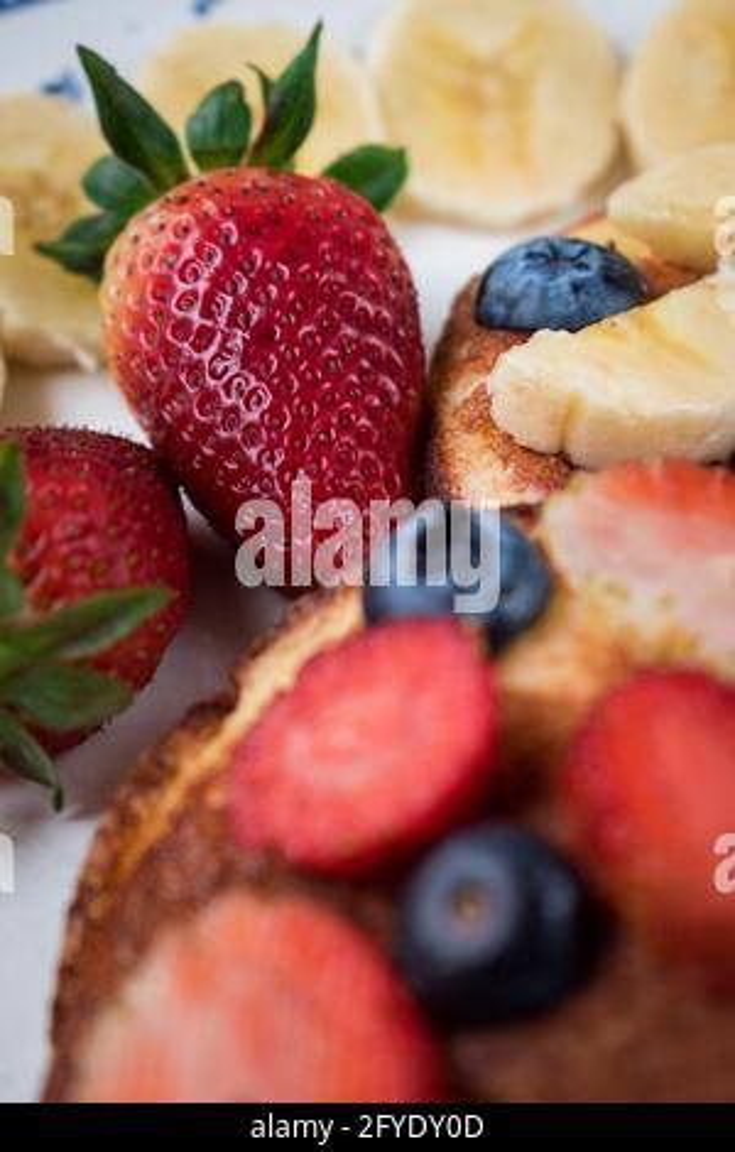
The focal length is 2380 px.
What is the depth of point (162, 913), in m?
0.19
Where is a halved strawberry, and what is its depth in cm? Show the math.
Pixel: (260, 1015)
Edge pixels: (99, 1020), (417, 1015)
Size in the image = √((417 − 99)² + (1020 − 1015)²) = 318 px
True size ≈ 2.3 cm
Distance from the camera = focal length × true size / size in the image = 2380 × 2.3 / 318 = 17.2 cm
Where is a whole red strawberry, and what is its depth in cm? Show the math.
Pixel: (256, 300)
Edge pixels: (84, 50), (363, 511)
Size in the image = √((363 − 84)² + (511 − 50)²) = 539 px
True size ≈ 5.4 cm
Distance from the camera = focal length × true size / size in the image = 2380 × 5.4 / 539 = 23.8 cm
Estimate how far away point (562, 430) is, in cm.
23.2
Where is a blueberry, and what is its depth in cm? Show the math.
Pixel: (493, 927)
Edge pixels: (422, 1001), (562, 859)
Size in the image = √((562 − 422)² + (1001 − 859)²) = 199 px
True size ≈ 1.4 cm
Distance from the camera = focal length × true size / size in the image = 2380 × 1.4 / 199 = 16.7 cm
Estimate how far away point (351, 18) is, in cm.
30.3
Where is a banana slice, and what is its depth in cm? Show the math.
Pixel: (270, 55)
Edge pixels: (158, 52), (378, 111)
Size in the image = √((378 − 158)² + (111 − 52)²) = 228 px
True size ≈ 2.8 cm
Distance from the camera = focal length × true size / size in the image = 2380 × 2.8 / 228 = 29.2 cm
